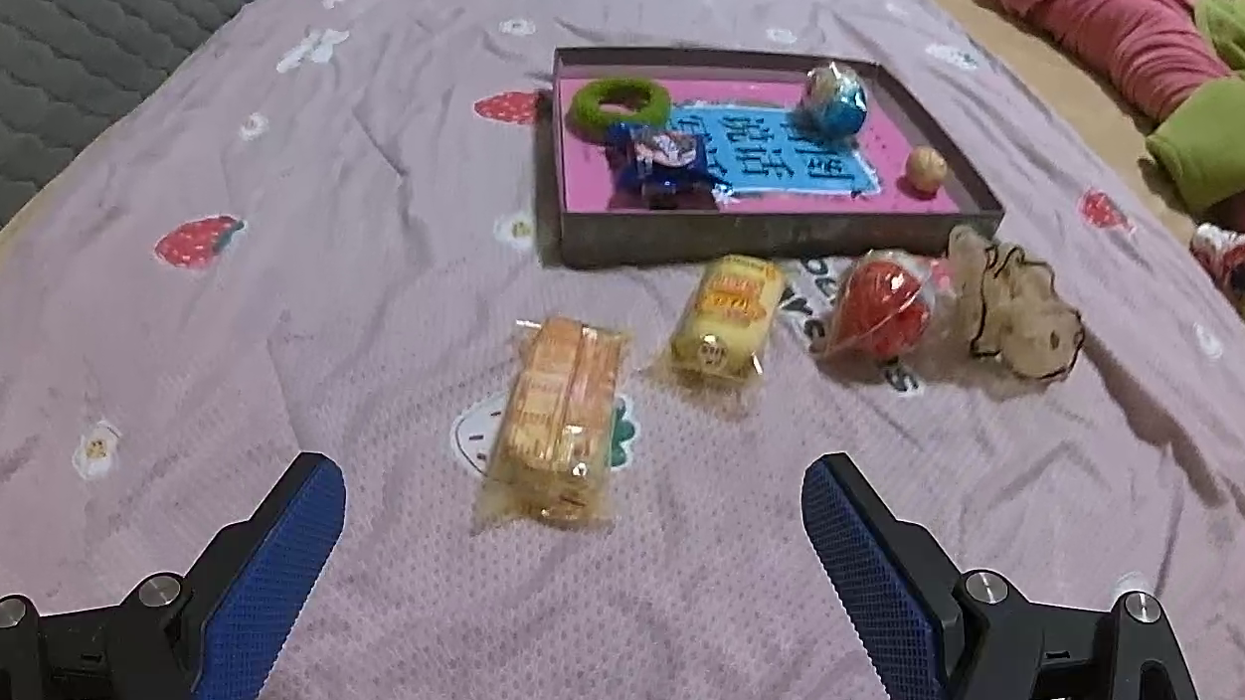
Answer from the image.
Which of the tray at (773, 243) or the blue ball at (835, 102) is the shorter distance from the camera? the tray
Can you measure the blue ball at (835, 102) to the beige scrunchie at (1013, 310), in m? 0.229 m
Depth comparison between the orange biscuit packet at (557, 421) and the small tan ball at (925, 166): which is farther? the small tan ball
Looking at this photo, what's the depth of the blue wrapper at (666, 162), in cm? 37.2 cm
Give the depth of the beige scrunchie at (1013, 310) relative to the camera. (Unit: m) 0.252 m
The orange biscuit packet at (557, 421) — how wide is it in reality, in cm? 4.5 cm
